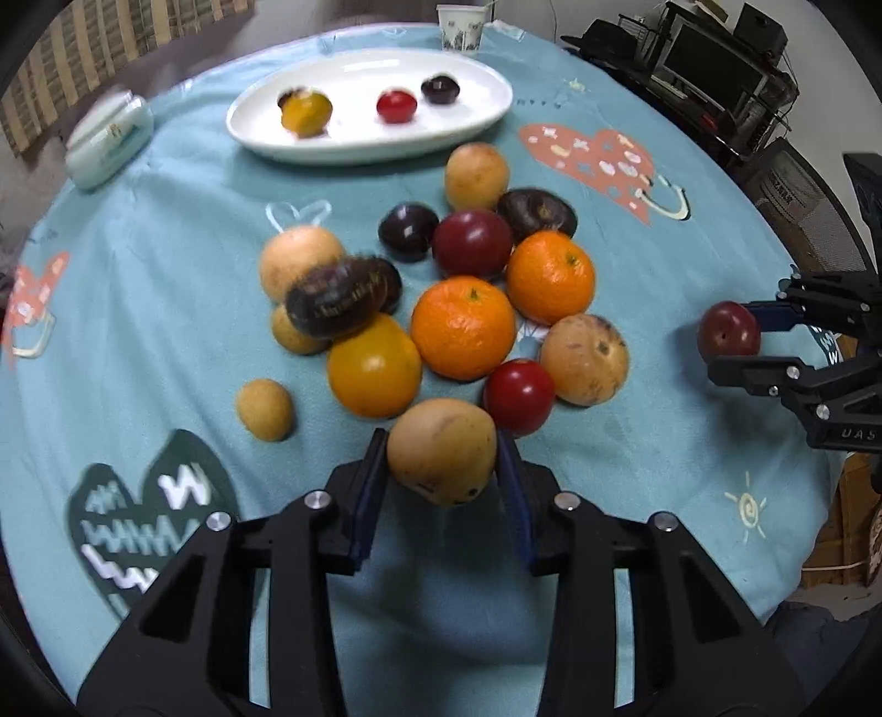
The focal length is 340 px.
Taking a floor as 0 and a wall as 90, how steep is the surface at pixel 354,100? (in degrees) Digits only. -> 1
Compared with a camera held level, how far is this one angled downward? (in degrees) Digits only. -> 66
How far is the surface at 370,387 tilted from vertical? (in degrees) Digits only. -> 56
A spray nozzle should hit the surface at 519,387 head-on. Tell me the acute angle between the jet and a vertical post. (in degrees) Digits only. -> 13
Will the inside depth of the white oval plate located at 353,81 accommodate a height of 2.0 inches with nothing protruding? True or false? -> False.
